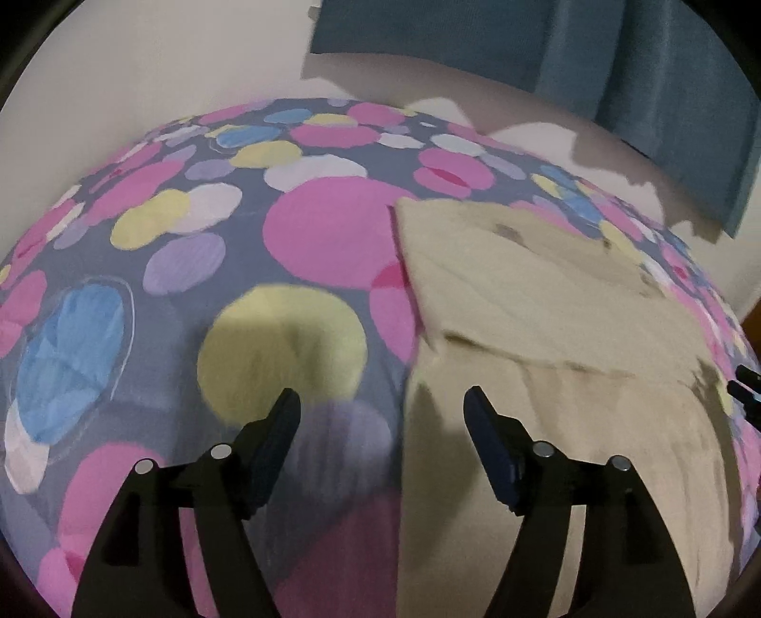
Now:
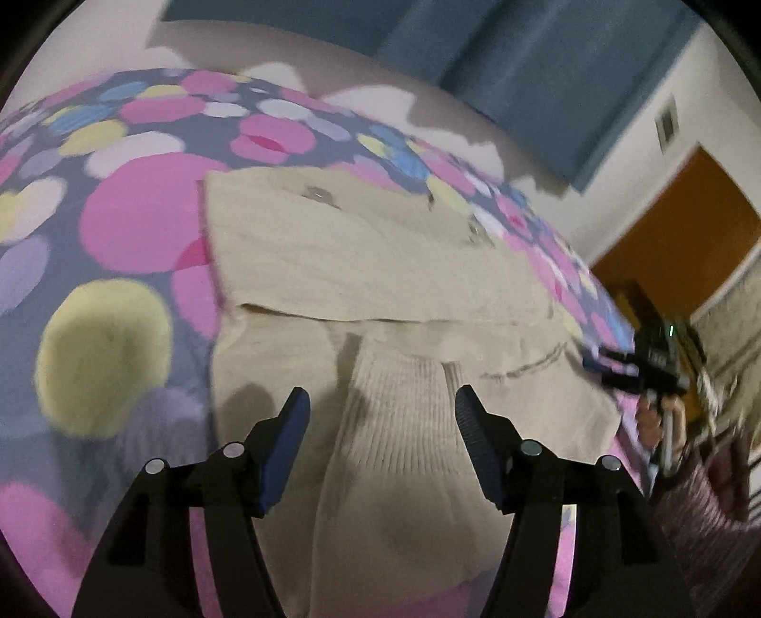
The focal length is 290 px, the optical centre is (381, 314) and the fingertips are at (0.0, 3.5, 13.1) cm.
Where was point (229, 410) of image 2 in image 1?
[419, 438]
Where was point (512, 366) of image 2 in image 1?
[672, 427]
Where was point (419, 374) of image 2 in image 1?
[599, 427]
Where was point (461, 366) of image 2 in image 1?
[632, 423]
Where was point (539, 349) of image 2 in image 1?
[695, 412]
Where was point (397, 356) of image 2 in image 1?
[581, 406]
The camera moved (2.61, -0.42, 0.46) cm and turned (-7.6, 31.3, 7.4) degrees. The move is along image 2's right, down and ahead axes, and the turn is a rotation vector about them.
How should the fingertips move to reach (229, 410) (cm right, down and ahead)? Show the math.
In image 1: (419, 438)
Lens distortion: too large to triangulate
Depth ≈ 11.8 cm
Right of the camera ≈ -7.2 cm
Down from the camera ≈ 4.6 cm
Offset = (right, down, depth) - fingertips = (-7.2, 4.6, 11.8) - (0.0, 3.5, 13.1) = (-7.2, 1.1, -1.3) cm
If I closed now, would that point be between the fingertips? no
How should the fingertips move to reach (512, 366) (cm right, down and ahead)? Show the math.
In image 1: (672, 427)
Lens distortion: too large to triangulate
Depth ≈ 25.3 cm
Right of the camera ≈ 12.4 cm
Down from the camera ≈ 4.9 cm
Offset = (right, down, depth) - fingertips = (12.4, 4.9, 25.3) - (0.0, 3.5, 13.1) = (12.4, 1.4, 12.2) cm
If I closed now, would that point be between the fingertips? no
